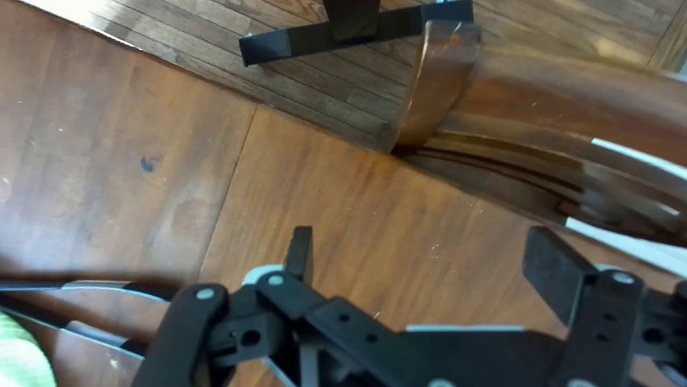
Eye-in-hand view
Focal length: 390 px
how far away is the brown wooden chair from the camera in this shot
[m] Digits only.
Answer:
0.361
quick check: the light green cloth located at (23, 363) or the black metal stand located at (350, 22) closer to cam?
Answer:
light green cloth
